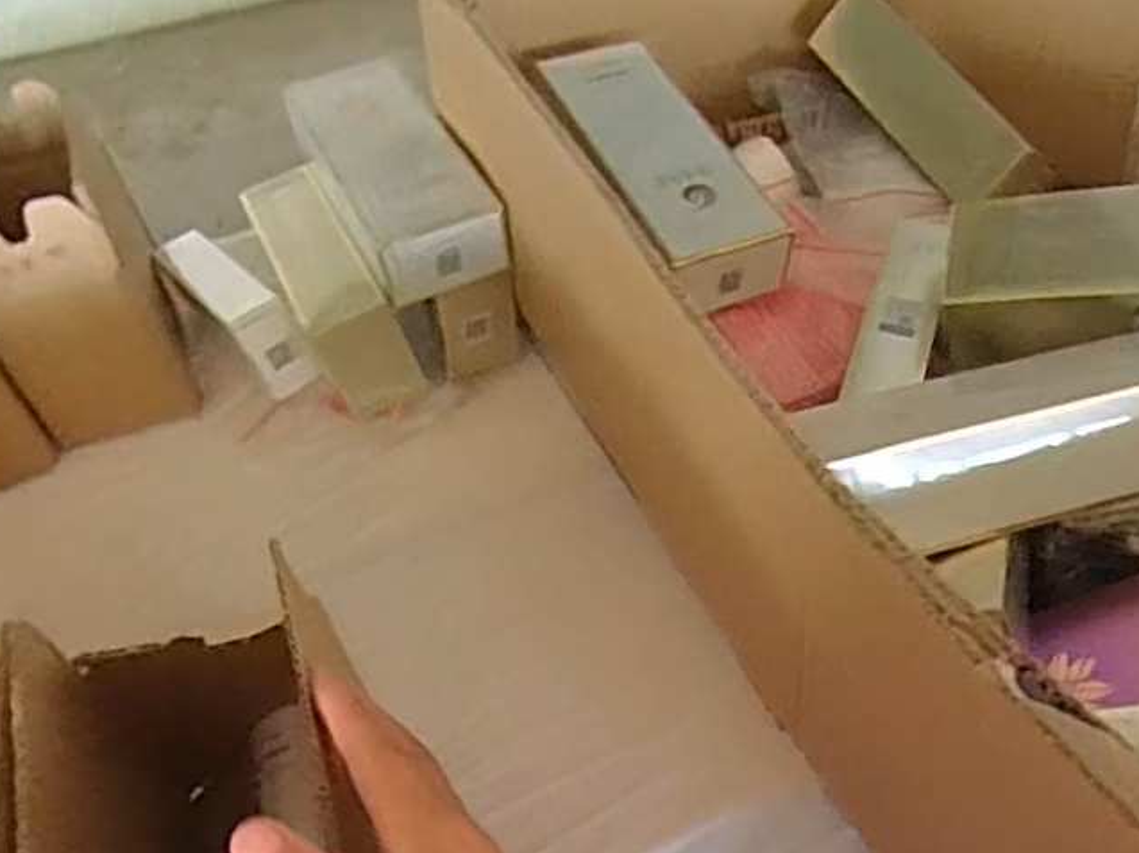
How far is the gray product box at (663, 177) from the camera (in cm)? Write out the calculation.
Edge pixels: (588, 48), (759, 296)
Actual size ≈ 19.3 cm
Size in the image = √((759 - 588)² + (296 - 48)²) = 301 px
Focal length ≈ 1010 px
Distance = focal length × actual size / size in the image = 1010 × 19.3 / 301 = 64.8 cm
